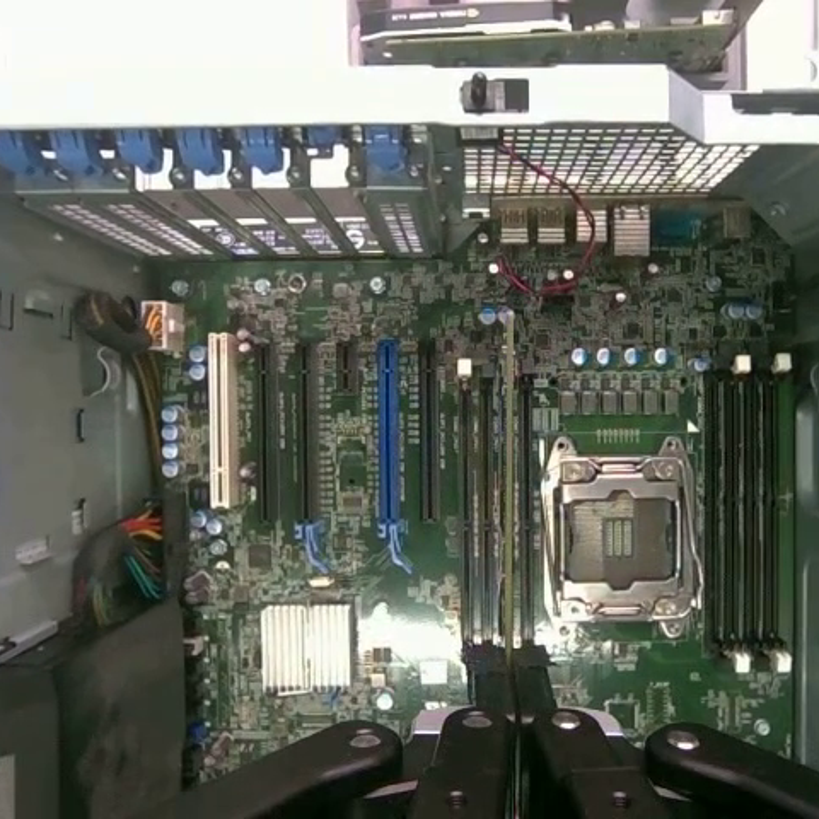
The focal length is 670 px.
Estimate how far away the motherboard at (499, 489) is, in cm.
33.9
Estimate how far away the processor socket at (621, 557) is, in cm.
33.5
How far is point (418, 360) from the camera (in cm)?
33.9
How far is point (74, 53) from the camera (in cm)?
35.4
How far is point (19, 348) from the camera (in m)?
0.244
